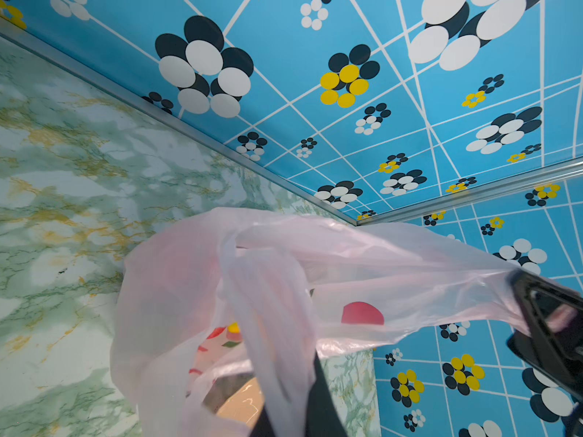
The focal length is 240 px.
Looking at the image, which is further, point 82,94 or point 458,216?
point 458,216

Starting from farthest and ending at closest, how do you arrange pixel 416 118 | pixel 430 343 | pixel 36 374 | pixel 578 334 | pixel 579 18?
pixel 430 343 → pixel 416 118 → pixel 579 18 → pixel 36 374 → pixel 578 334

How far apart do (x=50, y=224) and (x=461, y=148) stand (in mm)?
765

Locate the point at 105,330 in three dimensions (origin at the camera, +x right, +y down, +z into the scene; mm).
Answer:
(-234, 131, 322)

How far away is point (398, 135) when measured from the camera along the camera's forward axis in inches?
21.02

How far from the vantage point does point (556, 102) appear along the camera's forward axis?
449 millimetres

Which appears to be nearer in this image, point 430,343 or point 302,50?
point 302,50

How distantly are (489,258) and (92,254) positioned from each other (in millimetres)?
446

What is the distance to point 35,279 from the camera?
0.937 ft

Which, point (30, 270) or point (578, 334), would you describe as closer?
point (578, 334)

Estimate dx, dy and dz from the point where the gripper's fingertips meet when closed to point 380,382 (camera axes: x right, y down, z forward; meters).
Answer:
(0.284, 0.446, 0.713)

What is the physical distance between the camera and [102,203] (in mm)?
344

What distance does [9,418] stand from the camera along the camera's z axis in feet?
0.85

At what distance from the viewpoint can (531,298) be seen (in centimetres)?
20.1

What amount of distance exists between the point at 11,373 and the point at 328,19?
0.53 m

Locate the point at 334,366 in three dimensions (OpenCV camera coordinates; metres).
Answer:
(0.110, 0.349, 0.641)

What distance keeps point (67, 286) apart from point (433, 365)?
866 mm

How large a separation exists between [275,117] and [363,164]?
0.27 m

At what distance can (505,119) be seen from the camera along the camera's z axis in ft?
1.61

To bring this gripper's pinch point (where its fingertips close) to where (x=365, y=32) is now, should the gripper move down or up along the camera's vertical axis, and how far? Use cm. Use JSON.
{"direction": "up", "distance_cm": 29.8}

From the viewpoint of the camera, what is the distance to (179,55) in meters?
0.37

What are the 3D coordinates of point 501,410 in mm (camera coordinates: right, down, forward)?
(516, 444, 620)

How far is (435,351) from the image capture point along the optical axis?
73.5 centimetres

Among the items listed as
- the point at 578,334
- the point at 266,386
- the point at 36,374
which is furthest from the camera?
the point at 36,374

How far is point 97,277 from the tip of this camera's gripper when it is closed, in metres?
0.34

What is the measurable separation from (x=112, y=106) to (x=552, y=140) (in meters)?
0.90

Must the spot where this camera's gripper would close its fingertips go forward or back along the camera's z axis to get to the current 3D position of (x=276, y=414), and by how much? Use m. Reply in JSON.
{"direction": "back", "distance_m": 0.036}
